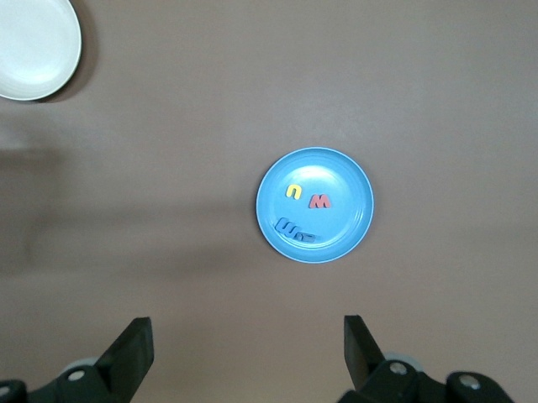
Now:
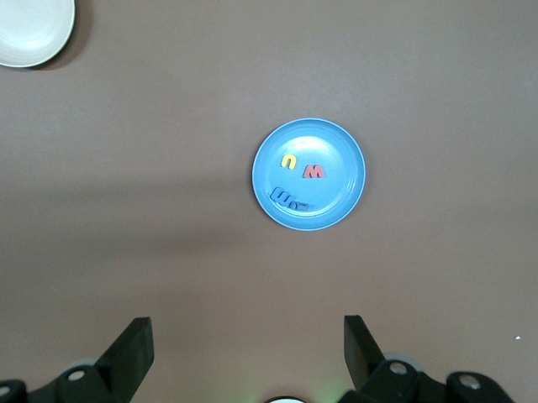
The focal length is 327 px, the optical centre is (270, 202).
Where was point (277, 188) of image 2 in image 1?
[282, 219]
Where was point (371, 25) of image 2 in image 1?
[376, 55]
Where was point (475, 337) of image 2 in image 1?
[498, 379]
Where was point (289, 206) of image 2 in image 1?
[295, 237]
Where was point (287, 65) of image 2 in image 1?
[291, 95]
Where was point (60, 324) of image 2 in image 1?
[54, 362]
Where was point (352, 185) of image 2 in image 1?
[360, 215]
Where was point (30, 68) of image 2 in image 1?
[36, 101]
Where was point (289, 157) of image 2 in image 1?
[294, 187]
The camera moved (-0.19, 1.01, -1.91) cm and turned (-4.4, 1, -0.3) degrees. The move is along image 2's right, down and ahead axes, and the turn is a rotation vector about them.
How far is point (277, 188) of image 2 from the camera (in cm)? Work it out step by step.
In image 1: (282, 219)
Lens distortion: small
With the camera's turn undone = (282, 219) rotated by (4.4, -1, 0.3) degrees = (276, 194)
Disparity in y = 194 - 188 = 6 px, too small to triangulate
Depth ≈ 58.7 cm
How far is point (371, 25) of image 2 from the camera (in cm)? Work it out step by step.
In image 1: (376, 55)
Lens distortion: small
With the camera's turn undone = (376, 55) rotated by (4.4, -1, 0.3) degrees = (375, 25)
Disparity in x = 375 - 371 = 4 px, too small to triangulate
Depth ≈ 53.8 cm
